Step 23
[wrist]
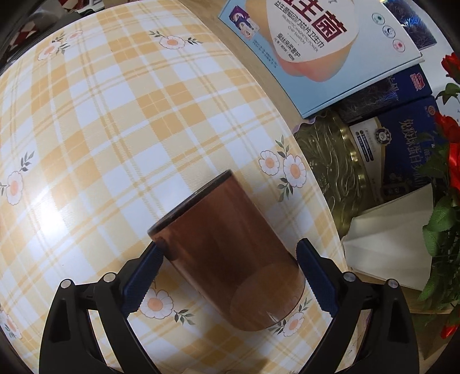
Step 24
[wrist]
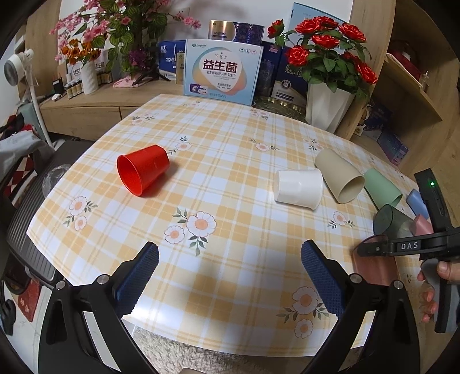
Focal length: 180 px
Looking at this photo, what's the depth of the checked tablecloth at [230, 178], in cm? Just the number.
29.9
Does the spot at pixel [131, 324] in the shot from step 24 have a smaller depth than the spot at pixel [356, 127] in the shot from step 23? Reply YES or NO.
YES
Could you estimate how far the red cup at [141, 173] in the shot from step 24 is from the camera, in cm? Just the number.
21.8
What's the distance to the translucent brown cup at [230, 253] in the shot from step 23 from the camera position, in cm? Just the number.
8.9
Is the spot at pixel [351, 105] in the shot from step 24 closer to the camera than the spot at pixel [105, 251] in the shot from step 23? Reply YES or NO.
NO
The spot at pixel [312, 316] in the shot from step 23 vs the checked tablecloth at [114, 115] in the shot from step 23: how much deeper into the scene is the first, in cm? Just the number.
7.5
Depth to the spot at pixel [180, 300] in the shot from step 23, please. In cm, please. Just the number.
12.5
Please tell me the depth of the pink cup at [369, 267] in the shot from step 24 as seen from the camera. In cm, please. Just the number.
18.7
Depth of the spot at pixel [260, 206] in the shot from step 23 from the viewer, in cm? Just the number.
16.9
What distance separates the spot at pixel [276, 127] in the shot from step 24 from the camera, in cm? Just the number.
45.8
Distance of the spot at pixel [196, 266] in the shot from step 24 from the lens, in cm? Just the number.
19.6
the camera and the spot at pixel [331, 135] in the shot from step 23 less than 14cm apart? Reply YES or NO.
NO
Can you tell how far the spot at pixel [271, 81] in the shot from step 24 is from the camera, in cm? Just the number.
64.7
